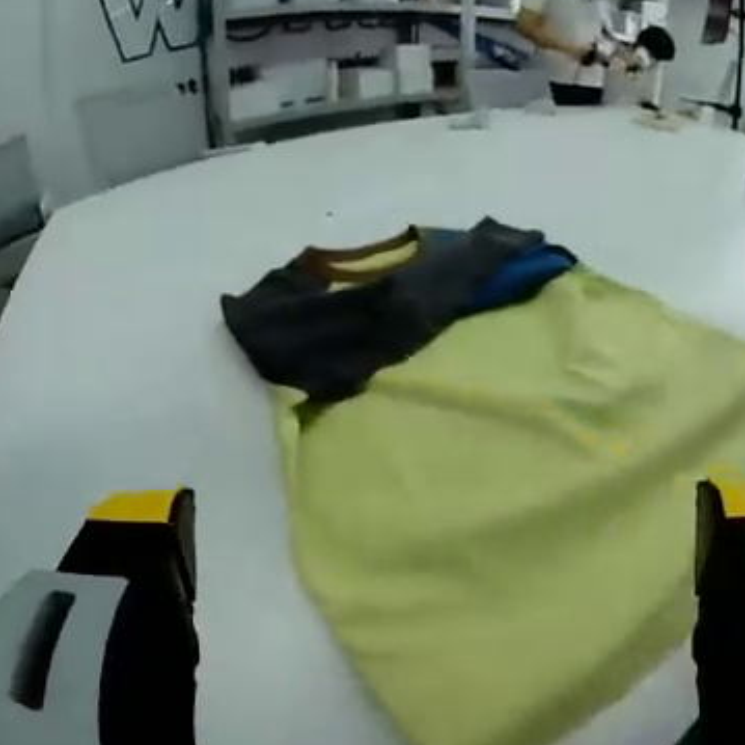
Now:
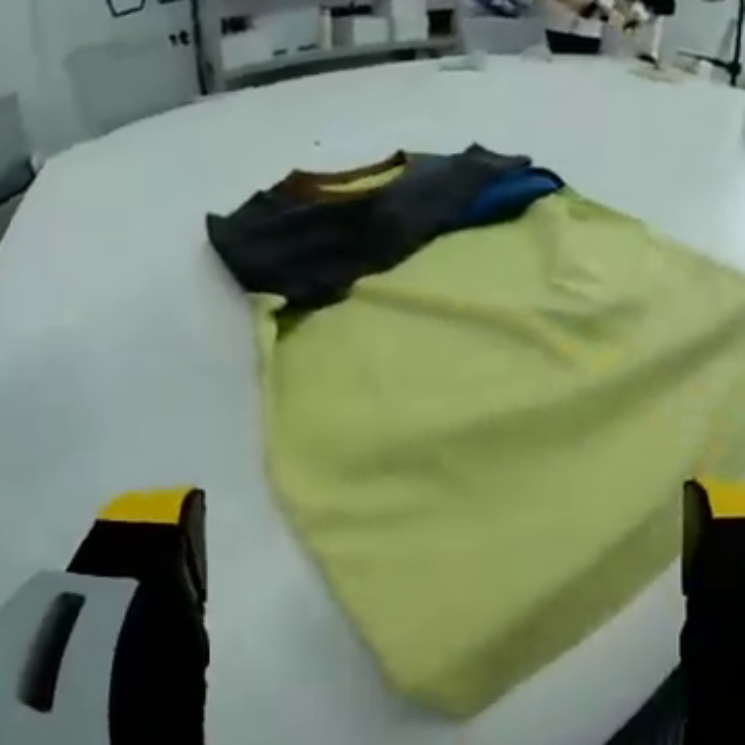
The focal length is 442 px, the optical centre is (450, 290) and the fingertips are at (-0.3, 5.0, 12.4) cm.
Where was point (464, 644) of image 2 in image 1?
[491, 726]
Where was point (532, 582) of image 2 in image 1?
[554, 668]
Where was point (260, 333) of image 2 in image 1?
[282, 429]
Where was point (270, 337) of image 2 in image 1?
[293, 433]
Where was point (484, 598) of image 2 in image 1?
[509, 684]
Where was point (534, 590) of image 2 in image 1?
[556, 676]
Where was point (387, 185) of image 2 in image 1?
[401, 267]
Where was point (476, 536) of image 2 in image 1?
[500, 627]
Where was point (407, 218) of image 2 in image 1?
[423, 304]
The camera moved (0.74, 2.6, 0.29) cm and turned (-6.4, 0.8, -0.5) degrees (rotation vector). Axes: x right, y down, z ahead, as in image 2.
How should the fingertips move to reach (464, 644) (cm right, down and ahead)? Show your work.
Match in image 1: (491, 726)
Lens distortion: too large to triangulate
Depth by eye ≈ 11.5 cm
Right of the camera ≈ 0.5 cm
Down from the camera ≈ 12.1 cm
From the fingertips = (right, down, depth) - fingertips = (0.5, 12.1, 11.5) - (-0.3, 5.0, 12.4) = (0.8, 7.1, -0.9) cm
Would closing now pinch that exact spot? no
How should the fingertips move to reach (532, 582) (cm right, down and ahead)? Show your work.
Match in image 1: (554, 668)
Lens distortion: too large to triangulate
Depth by eye ≈ 13.4 cm
Right of the camera ≈ 3.0 cm
Down from the camera ≈ 10.7 cm
From the fingertips = (right, down, depth) - fingertips = (3.0, 10.7, 13.4) - (-0.3, 5.0, 12.4) = (3.3, 5.7, 1.0) cm
Would closing now pinch that exact spot? no
